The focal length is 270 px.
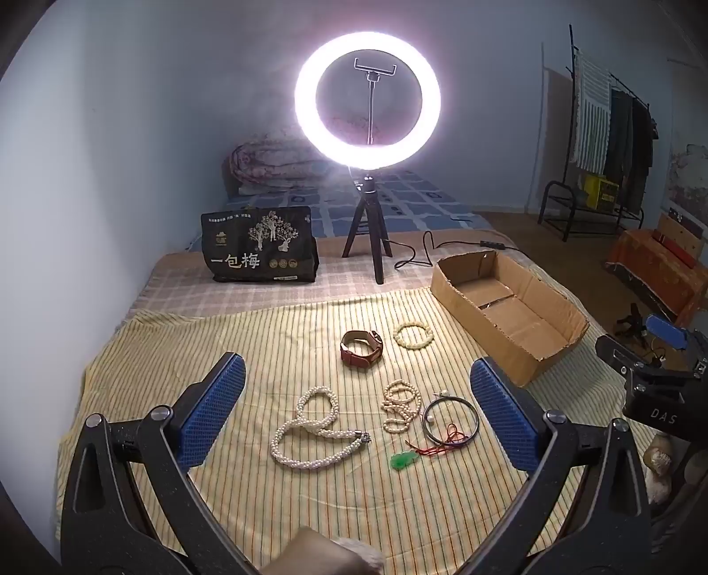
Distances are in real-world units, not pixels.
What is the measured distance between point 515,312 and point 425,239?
325 mm

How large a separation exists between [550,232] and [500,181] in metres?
0.556

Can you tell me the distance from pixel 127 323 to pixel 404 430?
19.79 inches

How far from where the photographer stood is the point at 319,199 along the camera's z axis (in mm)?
1045

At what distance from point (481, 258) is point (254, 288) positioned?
0.450 m

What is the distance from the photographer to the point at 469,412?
0.933 feet

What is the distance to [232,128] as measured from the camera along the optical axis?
3.693 feet

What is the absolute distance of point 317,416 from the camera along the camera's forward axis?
29.0 cm

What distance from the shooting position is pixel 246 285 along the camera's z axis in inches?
20.31

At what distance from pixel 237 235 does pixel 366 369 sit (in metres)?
0.350

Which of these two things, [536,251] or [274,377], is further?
[536,251]

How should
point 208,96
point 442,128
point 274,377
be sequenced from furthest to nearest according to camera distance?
point 442,128 > point 208,96 > point 274,377

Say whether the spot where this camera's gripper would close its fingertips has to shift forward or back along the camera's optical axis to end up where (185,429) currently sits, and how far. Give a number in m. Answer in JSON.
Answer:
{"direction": "back", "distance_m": 0.070}

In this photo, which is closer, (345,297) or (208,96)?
(345,297)

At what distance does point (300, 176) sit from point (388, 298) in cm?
90.2

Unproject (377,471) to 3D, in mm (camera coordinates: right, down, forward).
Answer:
(24, 200, 233)

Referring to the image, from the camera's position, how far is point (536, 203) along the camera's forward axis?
1.906 meters

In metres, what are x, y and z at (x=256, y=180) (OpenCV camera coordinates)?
(-0.442, -0.446, 1.113)

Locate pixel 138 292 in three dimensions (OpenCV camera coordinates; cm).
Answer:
(-49.6, 2.9, 48.1)

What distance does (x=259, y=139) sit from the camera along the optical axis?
3.360 ft

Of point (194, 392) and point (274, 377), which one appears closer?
point (194, 392)

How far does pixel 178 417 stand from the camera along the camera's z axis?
6.3cm

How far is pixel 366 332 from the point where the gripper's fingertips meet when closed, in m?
0.264

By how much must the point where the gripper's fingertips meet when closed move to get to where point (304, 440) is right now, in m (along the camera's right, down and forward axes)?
(-0.057, 0.145, 0.133)

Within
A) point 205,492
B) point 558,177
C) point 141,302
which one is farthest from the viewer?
point 558,177

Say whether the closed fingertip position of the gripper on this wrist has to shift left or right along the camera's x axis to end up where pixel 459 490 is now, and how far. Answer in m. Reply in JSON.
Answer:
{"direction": "right", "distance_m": 0.108}

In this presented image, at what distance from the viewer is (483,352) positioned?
14.23 inches
